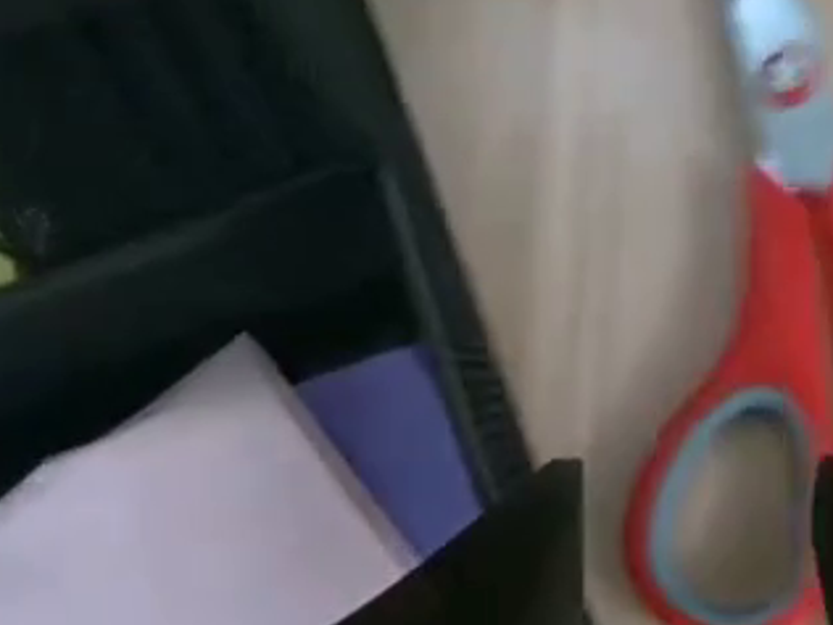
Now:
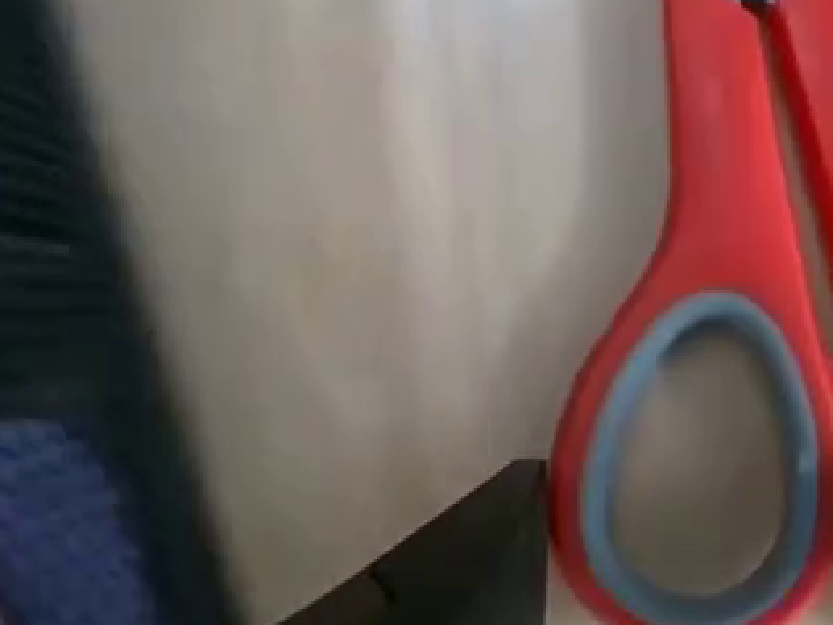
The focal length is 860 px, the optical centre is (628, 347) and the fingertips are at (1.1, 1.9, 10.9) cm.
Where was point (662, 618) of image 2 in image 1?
[707, 617]
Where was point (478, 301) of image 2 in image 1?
[581, 382]
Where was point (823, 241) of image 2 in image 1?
out of view
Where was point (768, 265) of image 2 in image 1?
[801, 370]
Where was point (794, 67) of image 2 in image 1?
out of view
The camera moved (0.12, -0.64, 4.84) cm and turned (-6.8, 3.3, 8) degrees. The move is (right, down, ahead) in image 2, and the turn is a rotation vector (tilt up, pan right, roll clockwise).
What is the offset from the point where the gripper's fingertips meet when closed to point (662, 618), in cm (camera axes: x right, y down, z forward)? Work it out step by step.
In image 1: (707, 617)
Lens distortion: small
Without the rotation = (707, 617) rotated by (6.8, -3.3, -8) degrees = (684, 498)
Parallax in y = 498 - 618 = -120 px
Pixels from centre = 498 - 347 = 151 px
Depth = (focal length * move down - pixels from centre * move ahead) / parallax = (860 * (-0.64) - 151 * 4.84) / (-120) = (-550.4 - 730.84) / (-120) = -1281.24 / (-120) = 10.7 cm
Right of the camera = (x - centre x) * depth / focal length = (662 - 628) * 10.7 / 860 = 0.4 cm
Down from the camera = (y - centre y) * depth / focal length = (618 - 347) * 10.7 / 860 = 3.4 cm
From the fingertips = (right, down, depth) - fingertips = (0.4, 3.4, 10.7) - (1.1, 1.9, 10.9) = (-0.7, 1.5, -0.2) cm
Between the fingers? maybe
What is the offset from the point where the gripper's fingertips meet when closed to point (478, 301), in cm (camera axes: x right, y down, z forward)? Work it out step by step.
In image 1: (581, 382)
Lens distortion: small
Without the rotation = (581, 382) rotated by (6.8, -3.3, -8) degrees = (529, 290)
Parallax in x = 529 - 478 = 51 px
Pixels from centre = 529 - 628 = -99 px
Depth = (focal length * move right - pixels from centre * move ahead) / parallax = (860 * 0.12 - (-99) * 4.84) / 51 = (103.2 - (-479.16)) / 51 = 582.36 / 51 = 11.4 cm
Right of the camera = (x - centre x) * depth / focal length = (478 - 628) * 11.4 / 860 = -2.0 cm
Down from the camera = (y - centre y) * depth / focal length = (301 - 347) * 11.4 / 860 = -0.6 cm
From the fingertips = (right, down, depth) - fingertips = (-2.0, -0.6, 11.4) - (1.1, 1.9, 10.9) = (-3.1, -2.5, 0.5) cm
Between the fingers? no
